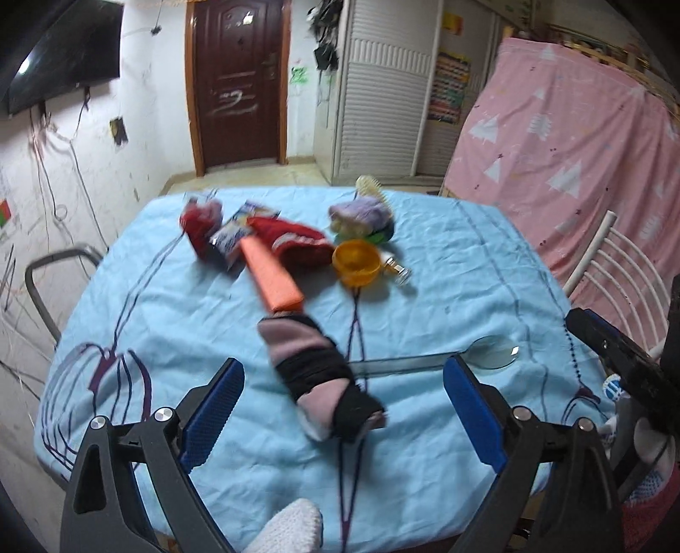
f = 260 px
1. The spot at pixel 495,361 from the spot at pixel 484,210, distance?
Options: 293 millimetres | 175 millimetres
293 millimetres
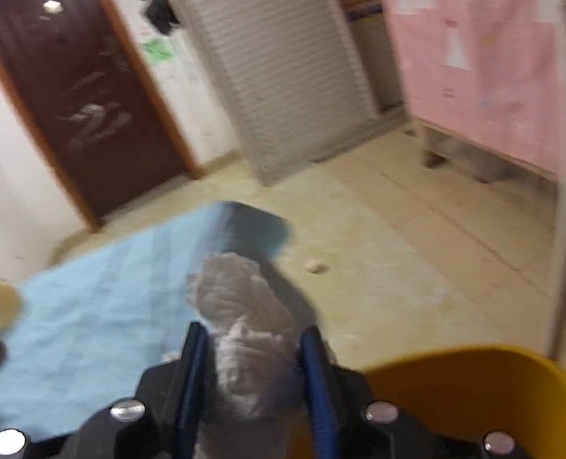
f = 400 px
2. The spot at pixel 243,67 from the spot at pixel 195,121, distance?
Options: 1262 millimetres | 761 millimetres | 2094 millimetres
761 millimetres
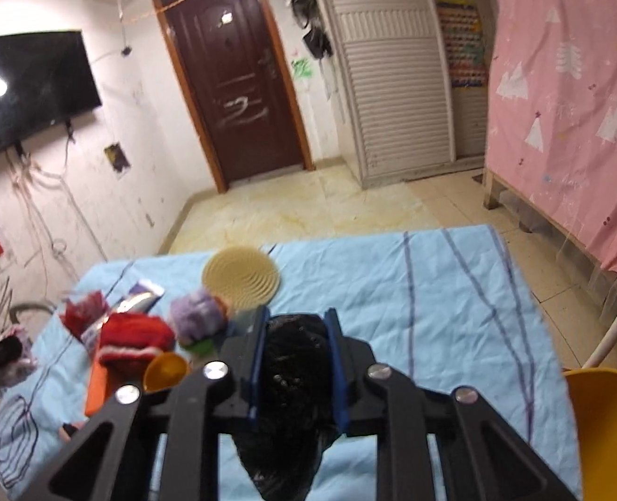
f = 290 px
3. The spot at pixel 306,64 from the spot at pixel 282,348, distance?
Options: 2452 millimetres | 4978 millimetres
2452 millimetres
